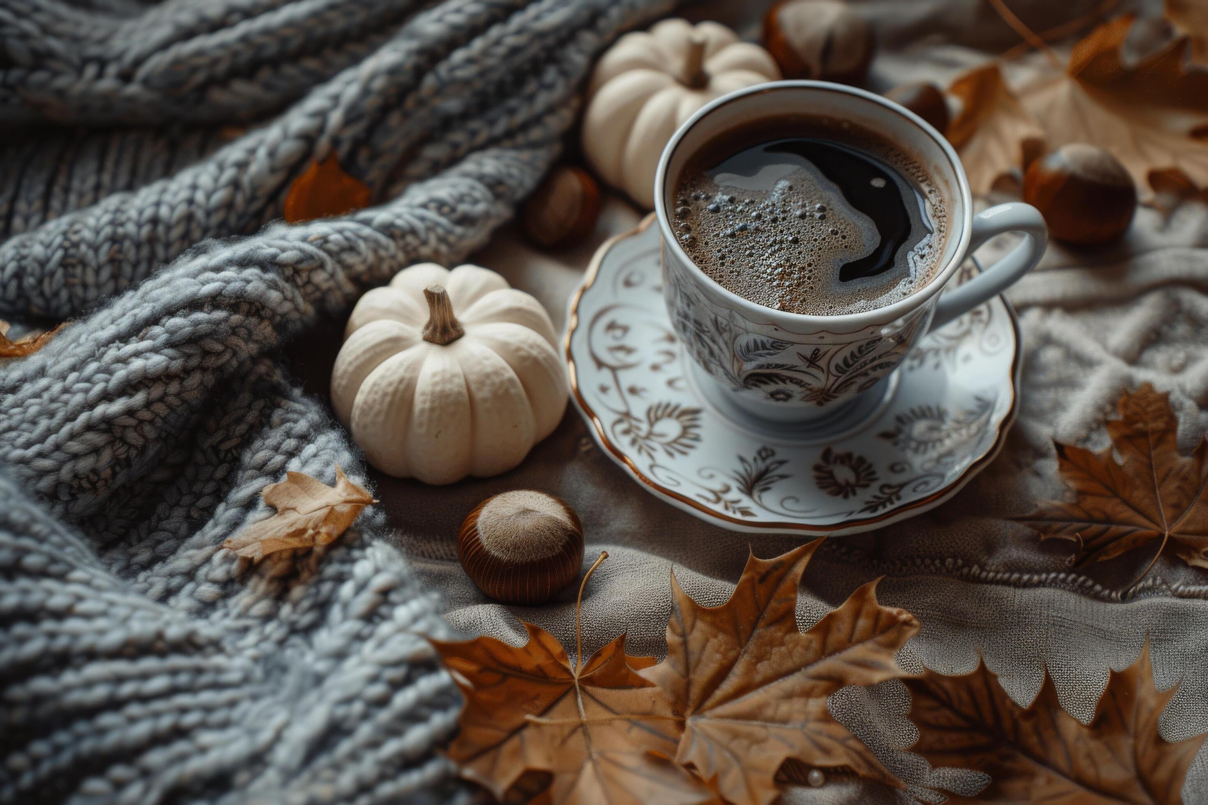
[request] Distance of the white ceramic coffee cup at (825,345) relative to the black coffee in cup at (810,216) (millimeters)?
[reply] Around 52 millimeters.
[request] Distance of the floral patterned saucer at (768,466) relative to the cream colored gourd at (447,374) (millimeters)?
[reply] Around 106 millimeters.
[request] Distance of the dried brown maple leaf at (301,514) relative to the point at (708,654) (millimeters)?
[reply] Around 119 millimeters.
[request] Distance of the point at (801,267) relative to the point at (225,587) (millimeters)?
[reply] Around 193 millimeters.
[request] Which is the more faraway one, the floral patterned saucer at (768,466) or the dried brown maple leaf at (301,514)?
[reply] The floral patterned saucer lies farther out.
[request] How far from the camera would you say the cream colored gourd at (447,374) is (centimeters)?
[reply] That's 35.3 centimeters.
